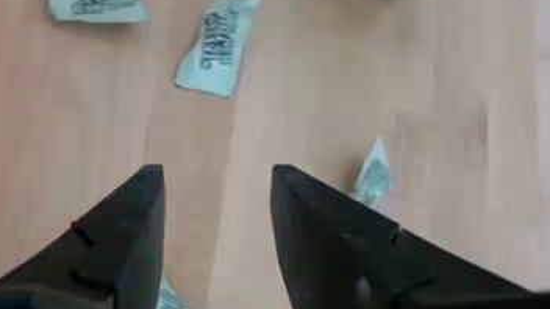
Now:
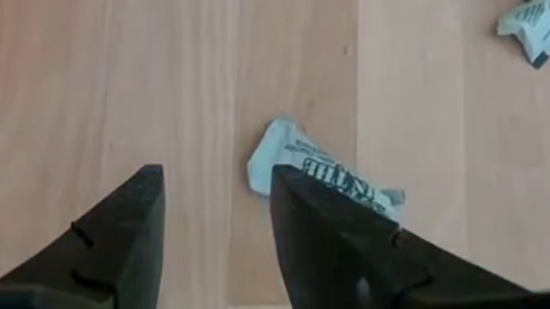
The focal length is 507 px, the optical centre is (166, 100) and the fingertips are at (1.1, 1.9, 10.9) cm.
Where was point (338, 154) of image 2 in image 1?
[190, 302]
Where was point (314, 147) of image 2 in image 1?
[172, 294]
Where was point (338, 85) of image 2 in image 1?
[200, 245]
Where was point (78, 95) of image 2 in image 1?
[4, 238]
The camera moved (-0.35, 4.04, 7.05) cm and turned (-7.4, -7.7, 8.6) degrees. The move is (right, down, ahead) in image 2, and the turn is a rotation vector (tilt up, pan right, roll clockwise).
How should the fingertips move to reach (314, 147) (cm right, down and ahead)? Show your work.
Match in image 1: (172, 294)
Lens distortion: small
Corrected for the turn = (172, 294) rotated by (7.4, 7.7, -8.6) degrees = (262, 216)
Shift in y = 216 - 147 = 69 px
Pixels from centre = 216 - 100 = 116 px
Depth = (focal length * move down - pixels from centre * move ahead) / shift = (507 * 4.04 - 116 * 7.05) / 69 = (2048.28 - 817.8) / 69 = 1230.48 / 69 = 17.8 cm
Right of the camera = (x - centre x) * depth / focal length = (314 - 166) * 17.8 / 507 = 5.2 cm
Down from the camera = (y - centre y) * depth / focal length = (147 - 100) * 17.8 / 507 = 1.7 cm
From the fingertips = (right, down, depth) - fingertips = (5.2, 1.7, 17.8) - (1.1, 1.9, 10.9) = (4.1, -0.2, 6.9) cm
Between the fingers? no
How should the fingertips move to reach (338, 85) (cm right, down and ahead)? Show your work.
Match in image 1: (200, 245)
Lens distortion: small
Corrected for the turn = (200, 245) rotated by (7.4, 7.7, -8.6) degrees = (284, 167)
Shift in y = 167 - 85 = 82 px
Pixels from centre = 167 - 100 = 67 px
Depth = (focal length * move down - pixels from centre * move ahead) / shift = (507 * 4.04 - 67 * 7.05) / 82 = (2048.28 - 472.35) / 82 = 1575.93 / 82 = 19.2 cm
Right of the camera = (x - centre x) * depth / focal length = (338 - 166) * 19.2 / 507 = 6.5 cm
Down from the camera = (y - centre y) * depth / focal length = (85 - 100) * 19.2 / 507 = -0.6 cm
From the fingertips = (right, down, depth) - fingertips = (6.5, -0.6, 19.2) - (1.1, 1.9, 10.9) = (5.4, -2.5, 8.3) cm
Between the fingers? no
